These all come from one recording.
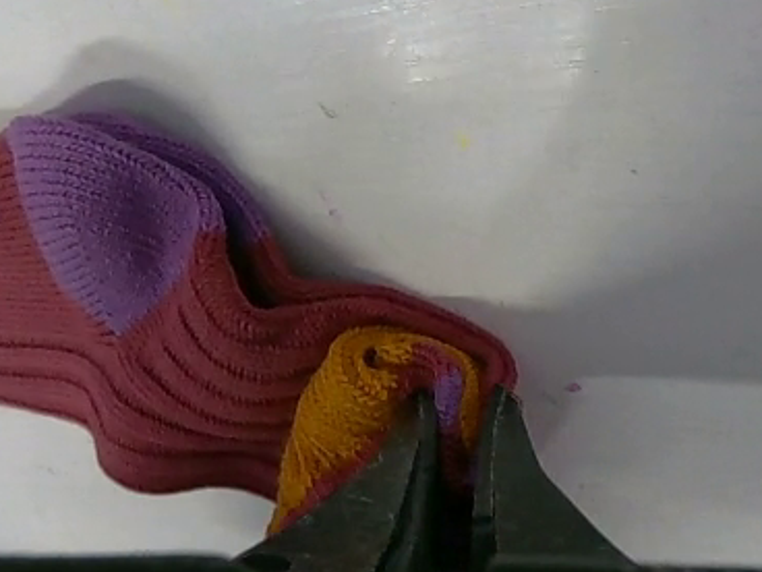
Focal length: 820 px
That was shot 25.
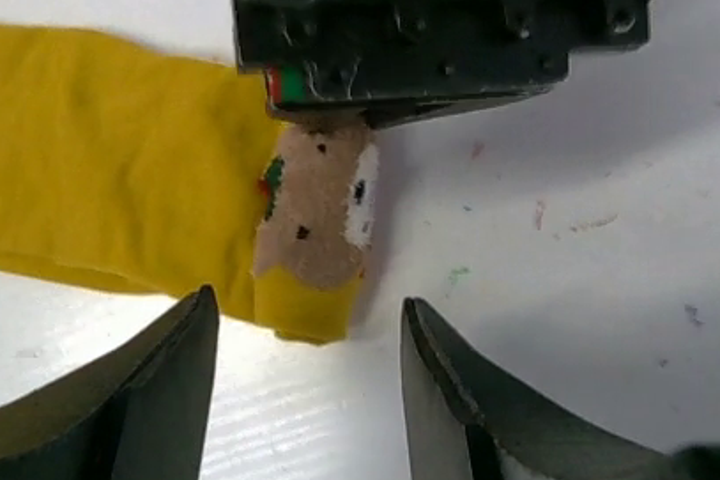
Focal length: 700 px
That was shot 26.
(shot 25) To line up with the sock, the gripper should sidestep left.
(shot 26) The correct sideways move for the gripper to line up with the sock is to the left.
